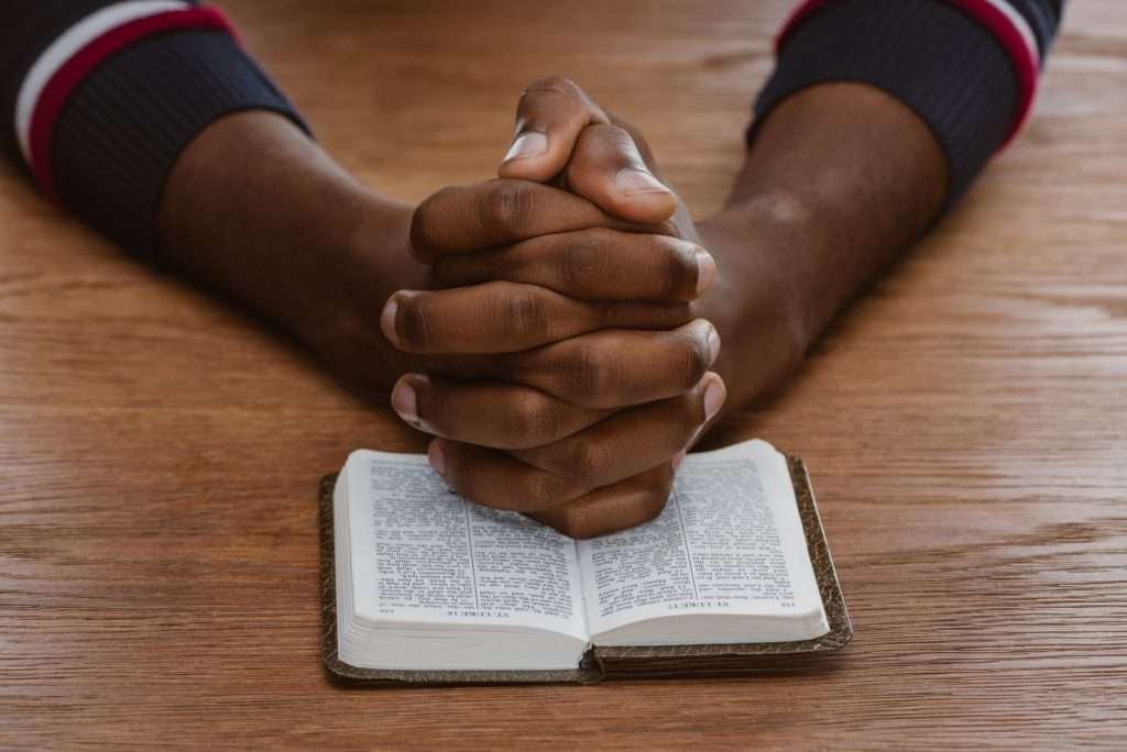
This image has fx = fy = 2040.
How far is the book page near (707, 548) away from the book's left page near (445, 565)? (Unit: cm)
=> 7.9
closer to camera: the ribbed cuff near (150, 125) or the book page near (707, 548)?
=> book page
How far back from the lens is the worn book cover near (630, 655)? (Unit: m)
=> 0.581
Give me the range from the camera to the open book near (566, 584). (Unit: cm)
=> 60.0
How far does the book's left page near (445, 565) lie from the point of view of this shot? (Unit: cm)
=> 59.9
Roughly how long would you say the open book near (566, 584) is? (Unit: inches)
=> 5.8
